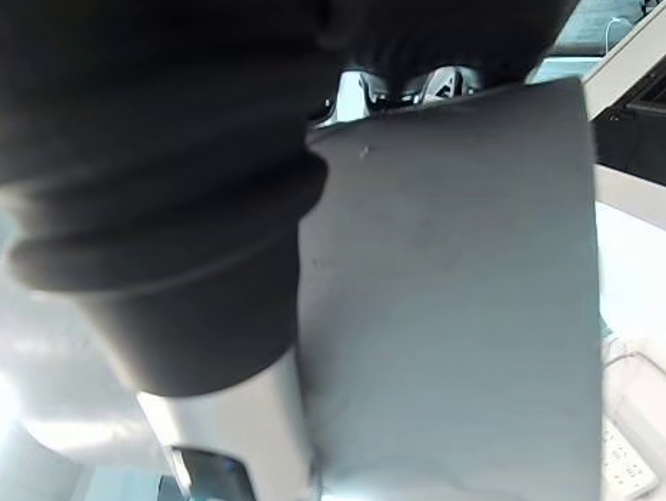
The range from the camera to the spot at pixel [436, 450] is 3.1in.
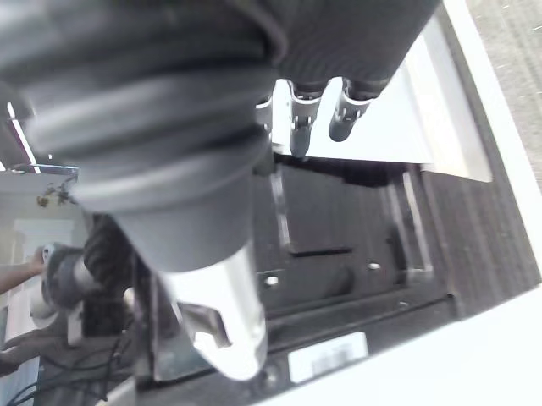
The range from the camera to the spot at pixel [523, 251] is 7.5in.
